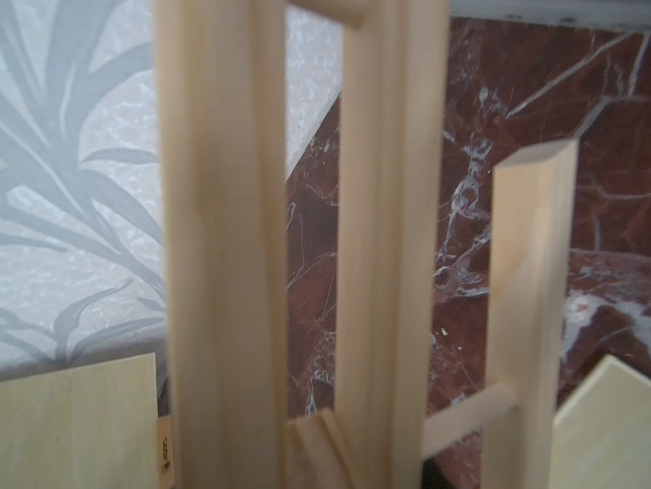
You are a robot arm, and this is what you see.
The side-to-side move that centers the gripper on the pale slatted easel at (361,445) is 0.01 meters right.
